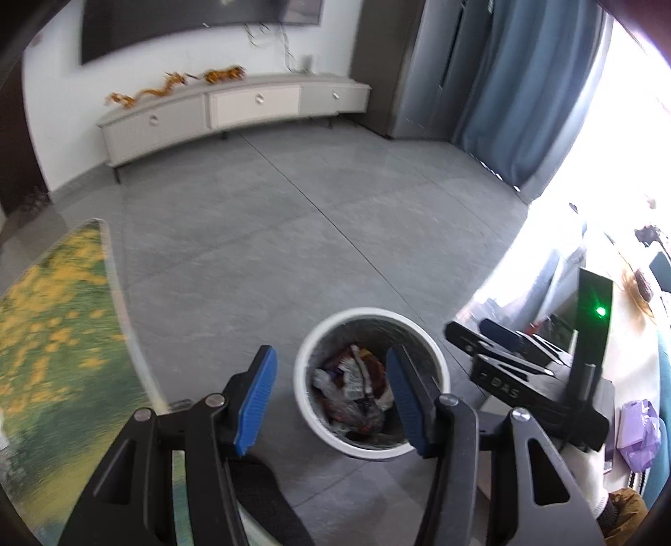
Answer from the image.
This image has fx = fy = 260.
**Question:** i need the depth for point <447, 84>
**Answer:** about 1.433m

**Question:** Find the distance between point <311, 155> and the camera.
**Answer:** about 1.353m

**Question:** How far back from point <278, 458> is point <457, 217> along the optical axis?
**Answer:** about 0.716m

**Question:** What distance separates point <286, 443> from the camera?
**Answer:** about 0.500m

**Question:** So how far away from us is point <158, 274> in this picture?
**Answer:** about 0.717m

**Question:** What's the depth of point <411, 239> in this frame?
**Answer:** about 1.008m

